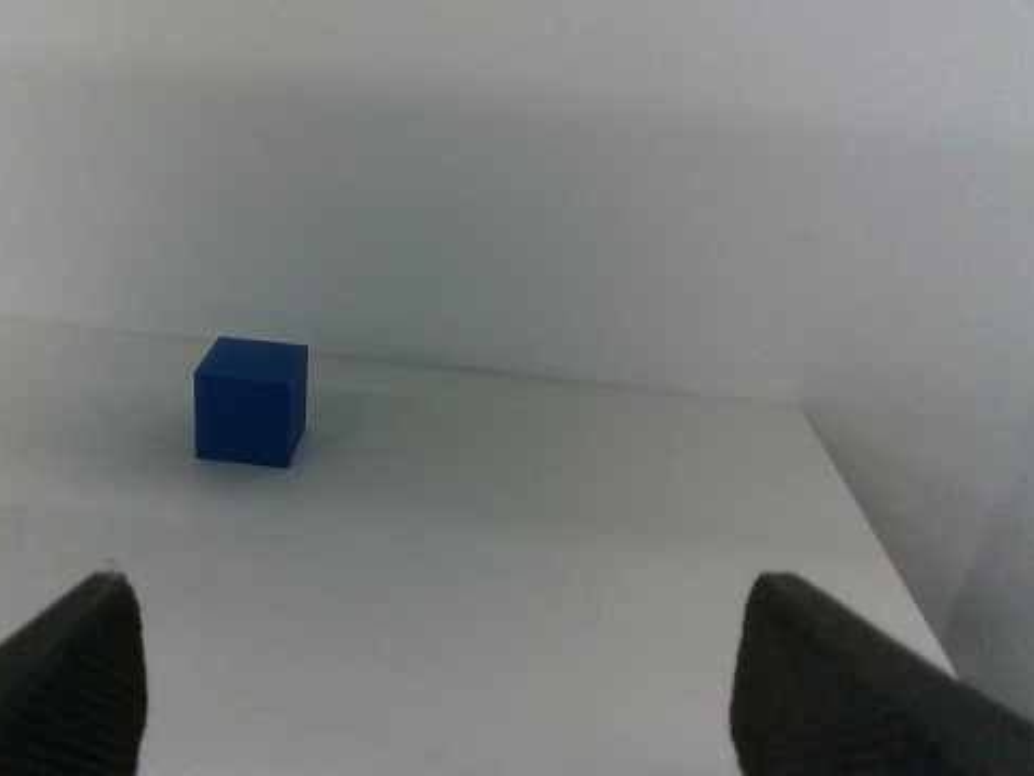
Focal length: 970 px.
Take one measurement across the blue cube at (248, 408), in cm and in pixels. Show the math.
Real size ≈ 7.0 cm
Edges: (243, 463), (256, 341)
Size in the image = √((256 - 243)² + (463 - 341)²) = 123 px
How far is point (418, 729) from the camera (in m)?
0.353
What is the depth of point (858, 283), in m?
0.609
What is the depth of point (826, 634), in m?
0.097
